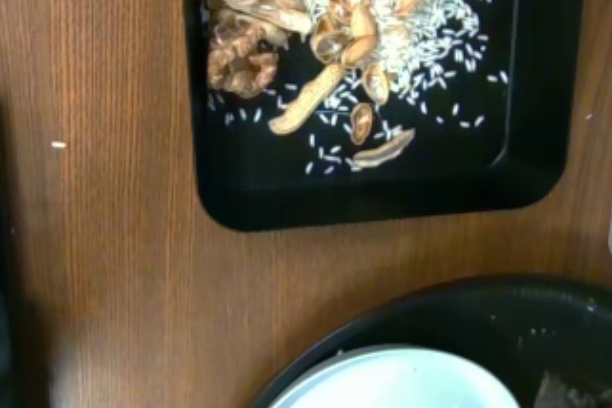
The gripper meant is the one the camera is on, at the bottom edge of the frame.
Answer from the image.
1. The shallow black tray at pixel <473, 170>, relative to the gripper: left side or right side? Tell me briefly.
Pretty sure it's right.
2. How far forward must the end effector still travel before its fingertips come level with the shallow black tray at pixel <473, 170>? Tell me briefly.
9.7 inches along the approach axis.
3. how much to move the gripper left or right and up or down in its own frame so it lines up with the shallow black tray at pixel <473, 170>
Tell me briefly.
Go 5.2 inches to the right and 2.9 inches down.
